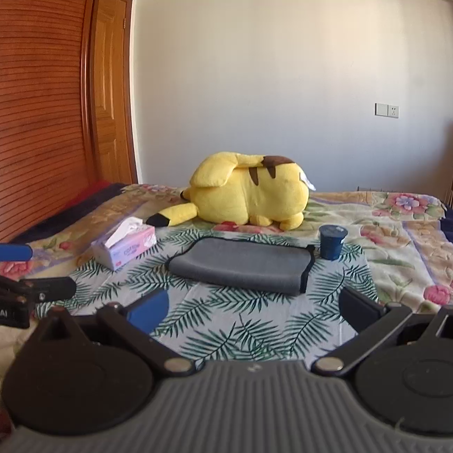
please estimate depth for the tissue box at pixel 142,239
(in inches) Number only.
23.0
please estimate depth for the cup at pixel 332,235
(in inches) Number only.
21.7
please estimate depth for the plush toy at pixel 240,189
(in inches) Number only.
30.3
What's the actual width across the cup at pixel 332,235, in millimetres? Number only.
52
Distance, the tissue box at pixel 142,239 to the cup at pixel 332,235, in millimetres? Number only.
445
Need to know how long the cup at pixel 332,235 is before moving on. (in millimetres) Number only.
81
